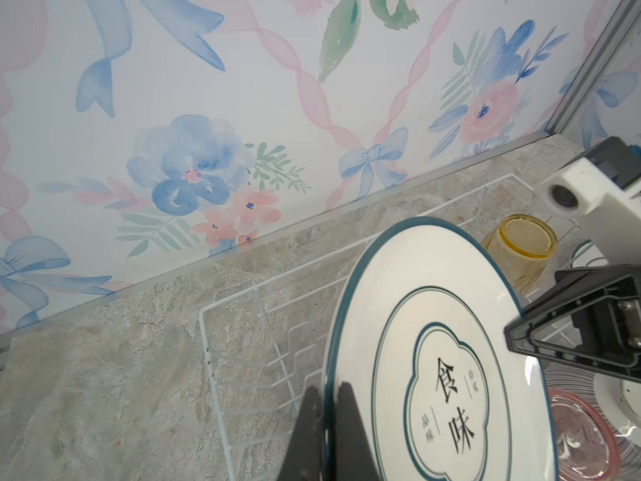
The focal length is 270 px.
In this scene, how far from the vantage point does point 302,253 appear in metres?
0.464

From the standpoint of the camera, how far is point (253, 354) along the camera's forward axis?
0.369 metres

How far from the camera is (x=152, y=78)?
297mm

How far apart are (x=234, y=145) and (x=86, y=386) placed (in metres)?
0.360

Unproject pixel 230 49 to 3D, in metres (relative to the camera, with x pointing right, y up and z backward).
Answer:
(-0.102, 0.201, -0.309)

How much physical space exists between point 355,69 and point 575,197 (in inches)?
12.03

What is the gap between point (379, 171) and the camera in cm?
53.3

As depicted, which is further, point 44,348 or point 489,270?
point 44,348

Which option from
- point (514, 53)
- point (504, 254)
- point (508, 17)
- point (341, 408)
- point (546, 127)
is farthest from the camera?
point (546, 127)

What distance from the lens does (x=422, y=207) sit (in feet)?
1.677

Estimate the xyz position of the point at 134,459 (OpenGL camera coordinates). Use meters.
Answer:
(-0.213, -0.236, -0.305)

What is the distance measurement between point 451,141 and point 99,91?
0.578 meters

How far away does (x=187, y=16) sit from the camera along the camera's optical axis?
0.277 meters

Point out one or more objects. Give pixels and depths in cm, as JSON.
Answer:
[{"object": "yellow tumbler", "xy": [519, 245], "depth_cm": 31.4}]

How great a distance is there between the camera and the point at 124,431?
12.69 inches

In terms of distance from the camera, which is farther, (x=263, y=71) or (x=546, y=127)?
(x=546, y=127)

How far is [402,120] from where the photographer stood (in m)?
0.474

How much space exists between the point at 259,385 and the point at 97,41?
38.3cm
